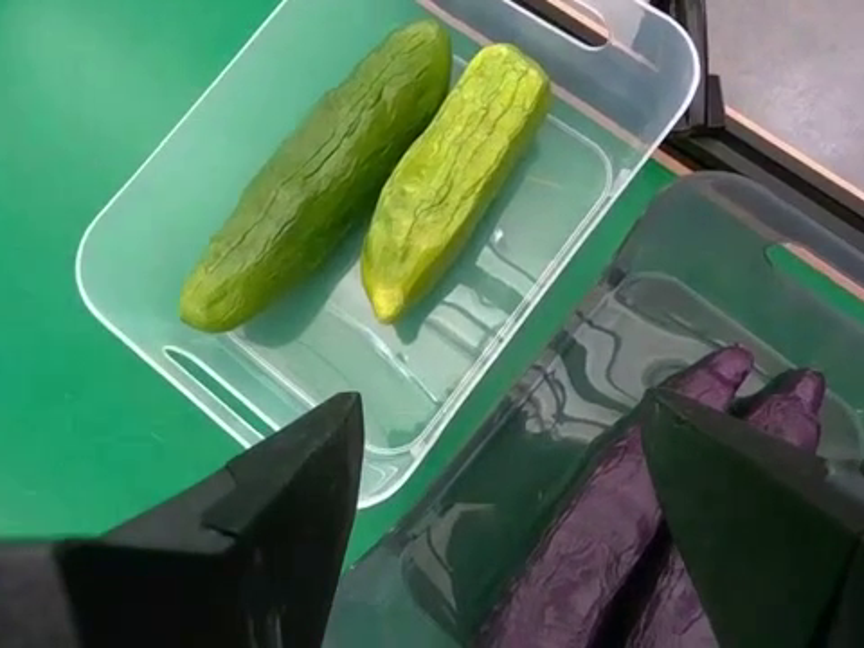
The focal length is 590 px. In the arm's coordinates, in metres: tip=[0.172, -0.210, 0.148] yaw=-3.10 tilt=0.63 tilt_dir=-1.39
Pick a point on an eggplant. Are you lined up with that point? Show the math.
Eggplant: pixel (553, 609)
Where the gripper would land if lowered vertically: (495, 451)
Gap right in the image ~ 0.018 m
Gap up in the image ~ -0.054 m
Image right, in the arm's axes = (cos(yaw), sin(yaw)) = (cos(-3.10), sin(-3.10)) = (-0.999, -0.042)
Image up, in the arm's axes = (-sin(yaw), cos(yaw)) = (0.042, -0.999)
Move = gap right * image right + gap up * image up = 0.018 * (-0.999, -0.042) + (-0.054) * (0.042, -0.999) = (-0.020, 0.053) m
New position = tip + move = (0.172, -0.210) + (-0.020, 0.053) = (0.152, -0.157) m
Distance to move = sqrt((-0.020)**2 + 0.053**2) = 0.057 m
Lined up (within 0.02 m)? 0.057 >= 0.02, so no
